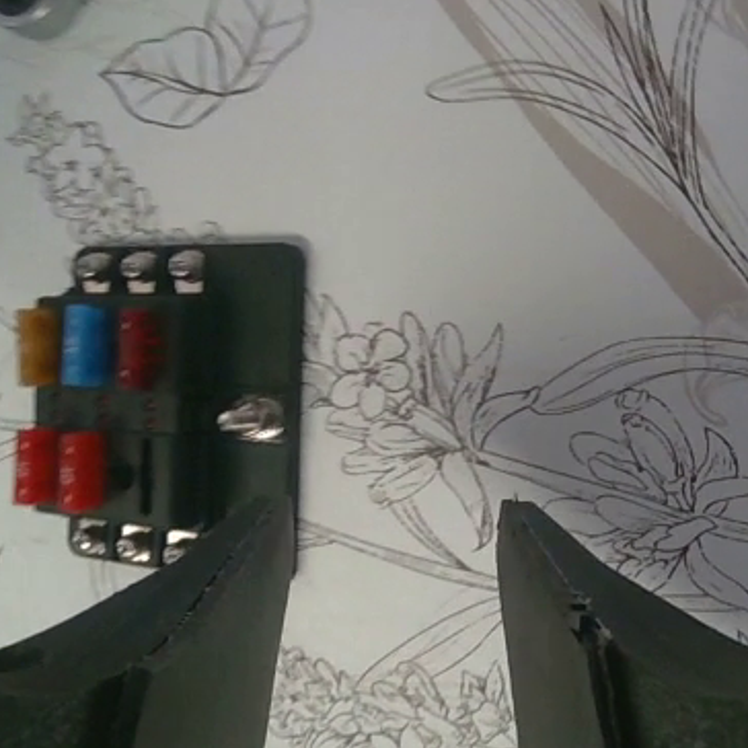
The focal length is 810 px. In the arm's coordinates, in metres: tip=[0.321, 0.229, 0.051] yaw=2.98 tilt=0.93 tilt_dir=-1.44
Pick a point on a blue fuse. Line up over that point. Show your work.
Blue fuse: pixel (85, 342)
Going straight down, the gripper lands at: (447, 496)
Error right in the image ~ -0.081 m
Error up in the image ~ 0.037 m
Image right, in the arm's axes = (cos(yaw), sin(yaw)) = (cos(2.98), sin(2.98)) = (-0.987, 0.161)
Image up, in the arm's axes = (-sin(yaw), cos(yaw)) = (-0.161, -0.987)
Move = error right * image right + error up * image up = -0.081 * (-0.987, 0.161) + 0.037 * (-0.161, -0.987) = (0.074, -0.050) m
Goal = tip + move = (0.321, 0.229) + (0.074, -0.050) = (0.395, 0.179) m
Distance to move = sqrt(0.074**2 + (-0.050)**2) = 0.089 m
Lined up already (within 0.02 m)? 0.089 >= 0.02, so no
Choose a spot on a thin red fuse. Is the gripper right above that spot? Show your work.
Thin red fuse: pixel (35, 444)
Going straight down, the gripper lands at: (447, 496)
Error right in the image ~ -0.096 m
Error up in the image ~ 0.013 m
Image right, in the arm's axes = (cos(yaw), sin(yaw)) = (cos(2.98), sin(2.98)) = (-0.987, 0.161)
Image up, in the arm's axes = (-sin(yaw), cos(yaw)) = (-0.161, -0.987)
Move = error right * image right + error up * image up = -0.096 * (-0.987, 0.161) + 0.013 * (-0.161, -0.987) = (0.093, -0.028) m
Goal = tip + move = (0.321, 0.229) + (0.093, -0.028) = (0.414, 0.201) m
Distance to move = sqrt(0.093**2 + (-0.028)**2) = 0.097 m
Lined up (within 0.02 m)? 0.097 >= 0.02, so no
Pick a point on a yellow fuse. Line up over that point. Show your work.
Yellow fuse: pixel (35, 323)
Going straight down, the gripper lands at: (447, 496)
Error right in the image ~ -0.096 m
Error up in the image ~ 0.042 m
Image right, in the arm's axes = (cos(yaw), sin(yaw)) = (cos(2.98), sin(2.98)) = (-0.987, 0.161)
Image up, in the arm's axes = (-sin(yaw), cos(yaw)) = (-0.161, -0.987)
Move = error right * image right + error up * image up = -0.096 * (-0.987, 0.161) + 0.042 * (-0.161, -0.987) = (0.088, -0.057) m
Goal = tip + move = (0.321, 0.229) + (0.088, -0.057) = (0.409, 0.172) m
Distance to move = sqrt(0.088**2 + (-0.057)**2) = 0.105 m
Lined up already (within 0.02 m)? 0.105 >= 0.02, so no
